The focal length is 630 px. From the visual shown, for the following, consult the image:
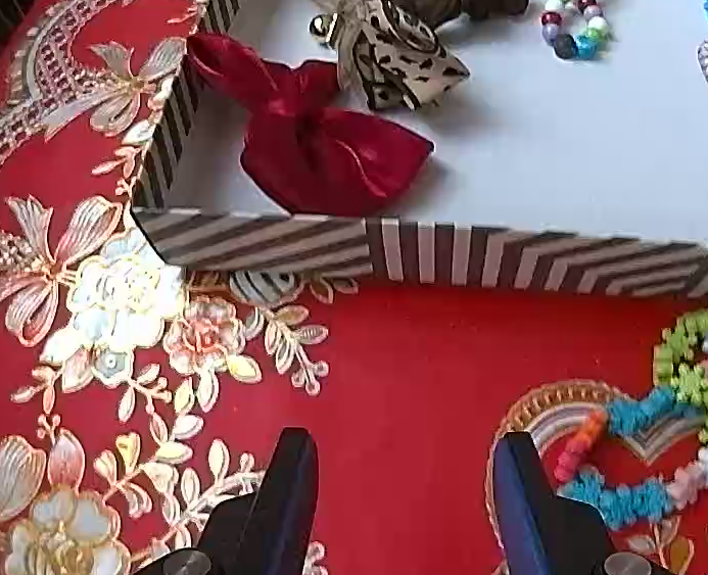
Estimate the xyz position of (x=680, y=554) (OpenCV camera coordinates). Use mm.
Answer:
(97, 80, 159)

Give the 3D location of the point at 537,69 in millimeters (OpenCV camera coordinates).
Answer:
(79, -95, 255)

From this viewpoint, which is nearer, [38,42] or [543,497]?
[543,497]

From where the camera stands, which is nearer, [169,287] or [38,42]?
[169,287]

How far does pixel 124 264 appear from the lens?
232 millimetres

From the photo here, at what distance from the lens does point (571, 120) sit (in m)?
0.24

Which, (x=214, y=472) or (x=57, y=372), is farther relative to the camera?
(x=57, y=372)

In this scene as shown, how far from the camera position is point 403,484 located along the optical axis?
0.18 m

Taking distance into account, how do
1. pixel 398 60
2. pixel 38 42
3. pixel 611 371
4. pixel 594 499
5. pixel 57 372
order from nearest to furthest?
1. pixel 594 499
2. pixel 611 371
3. pixel 57 372
4. pixel 398 60
5. pixel 38 42

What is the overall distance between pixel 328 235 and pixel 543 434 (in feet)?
0.29

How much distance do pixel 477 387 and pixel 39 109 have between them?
25.5 centimetres

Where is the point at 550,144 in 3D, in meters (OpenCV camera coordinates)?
(0.076, -0.056, 0.234)

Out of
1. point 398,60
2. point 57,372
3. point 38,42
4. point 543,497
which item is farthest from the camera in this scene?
point 38,42

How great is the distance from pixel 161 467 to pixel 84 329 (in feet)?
0.21

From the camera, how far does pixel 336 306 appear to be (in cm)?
21.3

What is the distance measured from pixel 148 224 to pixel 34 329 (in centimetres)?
7.4

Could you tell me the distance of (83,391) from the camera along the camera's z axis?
0.21 metres

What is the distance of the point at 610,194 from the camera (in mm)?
219

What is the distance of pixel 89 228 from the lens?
243 mm

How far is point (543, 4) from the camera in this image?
277 millimetres

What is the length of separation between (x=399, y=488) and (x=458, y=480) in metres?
0.02

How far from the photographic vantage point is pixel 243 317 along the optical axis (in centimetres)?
21.5

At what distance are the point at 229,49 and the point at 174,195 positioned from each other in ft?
0.20
